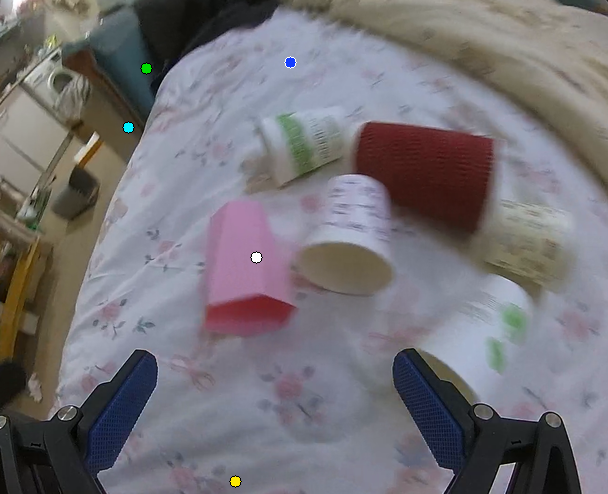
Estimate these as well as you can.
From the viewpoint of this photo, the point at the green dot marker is 415 millimeters away.
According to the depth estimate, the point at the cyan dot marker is 460 millimeters from the camera.
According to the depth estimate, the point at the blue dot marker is 399 millimeters from the camera.
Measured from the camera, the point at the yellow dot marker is 159 millimeters away.
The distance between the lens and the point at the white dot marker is 191 millimeters.
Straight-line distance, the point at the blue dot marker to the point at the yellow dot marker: 536 millimeters.
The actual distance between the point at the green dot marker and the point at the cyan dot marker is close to 127 millimeters.
